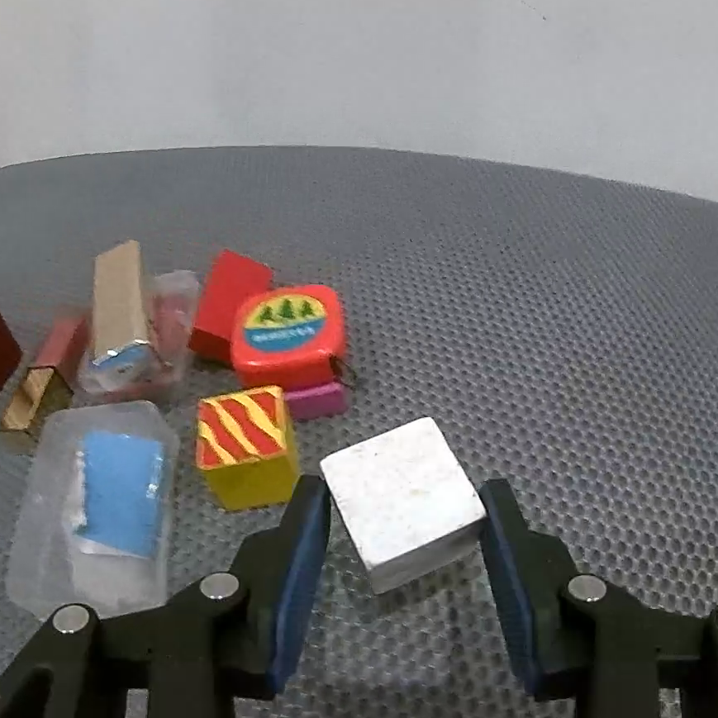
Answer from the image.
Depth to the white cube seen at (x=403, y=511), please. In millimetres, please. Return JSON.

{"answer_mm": 114}

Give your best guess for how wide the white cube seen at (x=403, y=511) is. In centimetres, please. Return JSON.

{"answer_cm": 3.1}

